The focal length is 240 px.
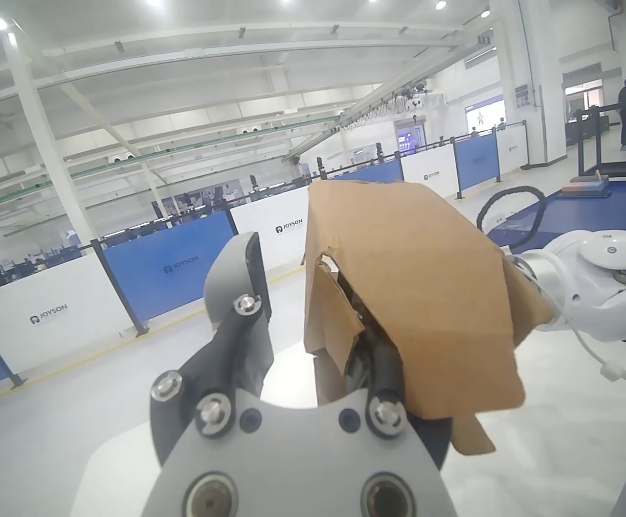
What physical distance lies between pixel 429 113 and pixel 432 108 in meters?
0.15

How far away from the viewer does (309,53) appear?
15.263 ft

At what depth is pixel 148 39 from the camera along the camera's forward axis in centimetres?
324.3

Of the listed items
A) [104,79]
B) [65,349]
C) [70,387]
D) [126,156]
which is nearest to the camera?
[70,387]

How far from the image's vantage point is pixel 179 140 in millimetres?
5068

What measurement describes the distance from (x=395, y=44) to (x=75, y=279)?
22.229 feet

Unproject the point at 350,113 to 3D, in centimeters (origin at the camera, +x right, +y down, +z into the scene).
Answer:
(118.5, -363.4, 576.7)

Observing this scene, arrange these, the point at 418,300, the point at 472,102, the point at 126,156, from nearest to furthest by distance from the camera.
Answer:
the point at 418,300 < the point at 126,156 < the point at 472,102

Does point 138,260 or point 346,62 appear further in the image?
point 346,62

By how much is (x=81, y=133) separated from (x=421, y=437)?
241.93 inches

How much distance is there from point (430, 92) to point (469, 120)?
3.814 ft

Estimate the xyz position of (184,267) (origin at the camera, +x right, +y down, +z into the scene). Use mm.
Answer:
(-1535, 116, 2978)

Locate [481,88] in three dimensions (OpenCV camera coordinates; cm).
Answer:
(403.4, -384.4, 493.2)

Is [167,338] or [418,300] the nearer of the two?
[418,300]

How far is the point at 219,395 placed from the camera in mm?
62

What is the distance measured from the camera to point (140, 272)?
2781 millimetres

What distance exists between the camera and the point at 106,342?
9.074 ft

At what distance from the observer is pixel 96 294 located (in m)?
2.62

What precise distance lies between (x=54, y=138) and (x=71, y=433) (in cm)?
332.1

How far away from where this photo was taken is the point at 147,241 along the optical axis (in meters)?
2.77

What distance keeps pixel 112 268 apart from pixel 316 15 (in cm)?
512.5

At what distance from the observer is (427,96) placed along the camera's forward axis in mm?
5584

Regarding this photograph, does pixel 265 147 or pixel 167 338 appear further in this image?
pixel 265 147
